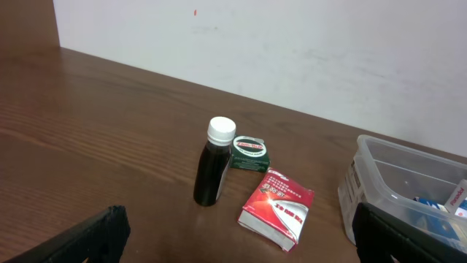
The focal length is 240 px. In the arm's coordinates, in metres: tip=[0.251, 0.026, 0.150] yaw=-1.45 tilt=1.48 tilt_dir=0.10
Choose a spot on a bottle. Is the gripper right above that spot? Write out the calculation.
Bottle: at (209, 175)
Where the gripper would land: below the image
Gap right in the image ~ -0.003 m
Gap up in the image ~ 0.141 m
Image right, in the arm's axes = (cos(yaw), sin(yaw)) = (cos(-1.45), sin(-1.45)) = (0.121, -0.993)
Image up, in the arm's axes = (-sin(yaw), cos(yaw)) = (0.993, 0.121)
Move = gap right * image right + gap up * image up = -0.003 * (0.121, -0.993) + 0.141 * (0.993, 0.121) = (0.140, 0.020) m
Target = tip + move = (0.251, 0.026) + (0.140, 0.020) = (0.391, 0.046) m
Distance to move = sqrt(0.140**2 + 0.020**2) = 0.141 m
Lined up (within 0.02 m)? 0.141 >= 0.02, so no
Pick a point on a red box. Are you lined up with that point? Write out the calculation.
Red box: at (277, 208)
Where the gripper would land: below the image
Gap right in the image ~ 0.083 m
Gap up in the image ~ 0.126 m
Image right, in the arm's axes = (cos(yaw), sin(yaw)) = (cos(-1.45), sin(-1.45)) = (0.121, -0.993)
Image up, in the arm's axes = (-sin(yaw), cos(yaw)) = (0.993, 0.121)
Move = gap right * image right + gap up * image up = 0.083 * (0.121, -0.993) + 0.126 * (0.993, 0.121) = (0.135, -0.067) m
Target = tip + move = (0.251, 0.026) + (0.135, -0.067) = (0.386, -0.041) m
Distance to move = sqrt(0.135**2 + (-0.067)**2) = 0.151 m
Lined up (within 0.02 m)? 0.151 >= 0.02, so no
